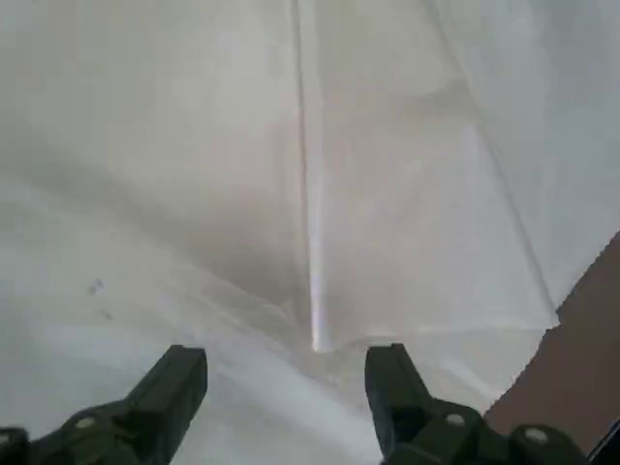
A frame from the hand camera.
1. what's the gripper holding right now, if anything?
nothing
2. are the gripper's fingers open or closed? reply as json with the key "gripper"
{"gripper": "open"}
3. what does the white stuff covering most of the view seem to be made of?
thin fabric
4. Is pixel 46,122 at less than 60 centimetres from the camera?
yes
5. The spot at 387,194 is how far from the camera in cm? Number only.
27.1
